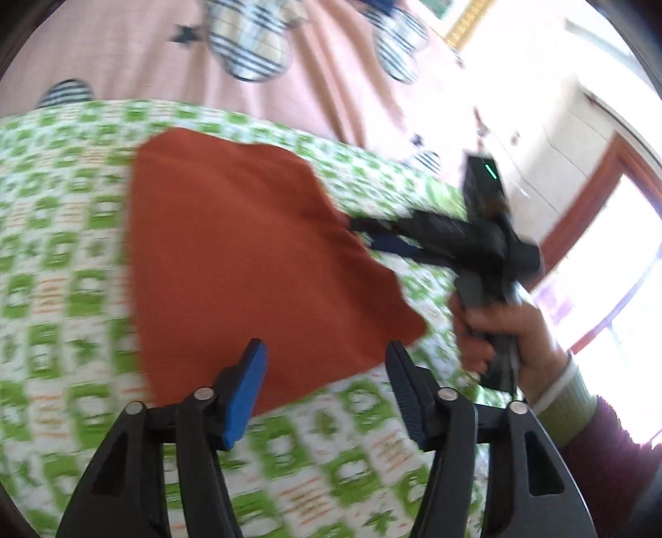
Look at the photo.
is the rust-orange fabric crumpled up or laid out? laid out mostly flat
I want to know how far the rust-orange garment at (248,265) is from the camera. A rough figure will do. 20 centimeters.
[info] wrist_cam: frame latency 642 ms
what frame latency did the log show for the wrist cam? The log shows a frame latency of 642 ms.
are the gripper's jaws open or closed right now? The gripper is open.
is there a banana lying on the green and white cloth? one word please no
